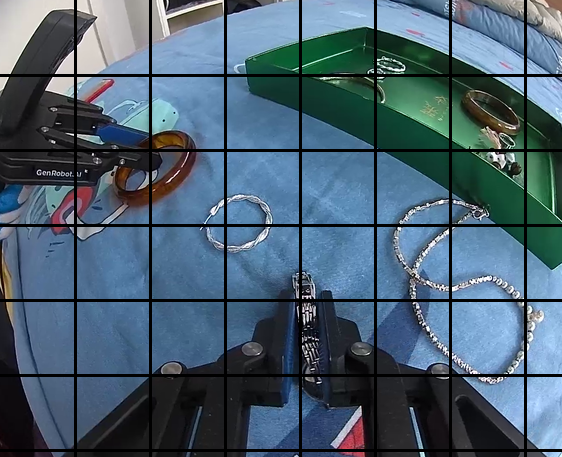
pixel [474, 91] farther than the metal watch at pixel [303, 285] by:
8.5cm
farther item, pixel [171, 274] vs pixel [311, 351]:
pixel [171, 274]
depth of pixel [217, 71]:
27.3cm
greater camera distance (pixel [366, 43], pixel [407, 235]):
pixel [366, 43]
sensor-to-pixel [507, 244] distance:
11.8cm
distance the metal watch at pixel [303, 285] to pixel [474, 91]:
28.8cm
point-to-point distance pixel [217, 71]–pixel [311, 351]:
31.2cm
